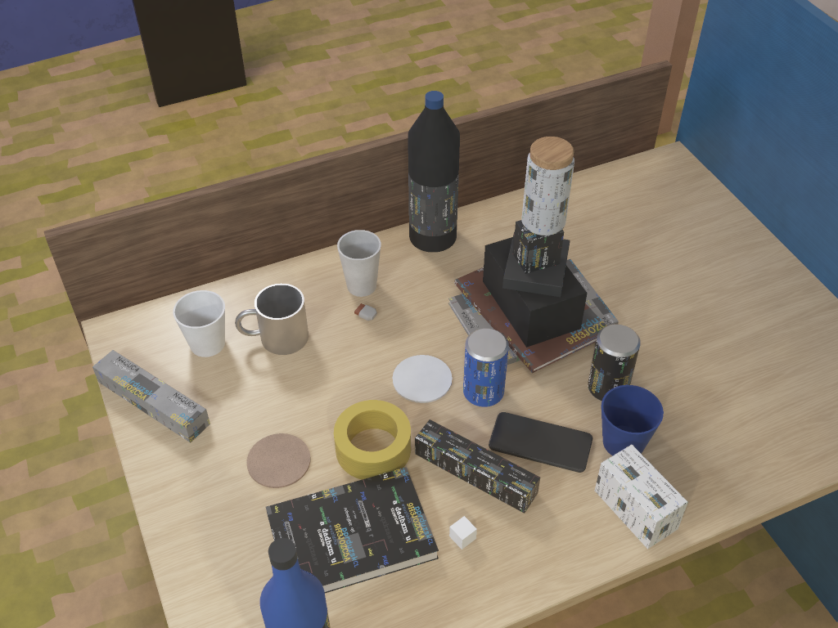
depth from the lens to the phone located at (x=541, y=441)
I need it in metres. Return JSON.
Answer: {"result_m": 1.52}
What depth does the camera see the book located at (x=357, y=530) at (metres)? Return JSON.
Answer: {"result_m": 1.40}
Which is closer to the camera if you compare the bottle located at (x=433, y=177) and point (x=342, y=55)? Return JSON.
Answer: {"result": "bottle located at (x=433, y=177)"}
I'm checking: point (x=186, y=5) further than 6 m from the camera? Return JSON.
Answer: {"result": false}
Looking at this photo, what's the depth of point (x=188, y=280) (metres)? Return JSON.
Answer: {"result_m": 1.86}
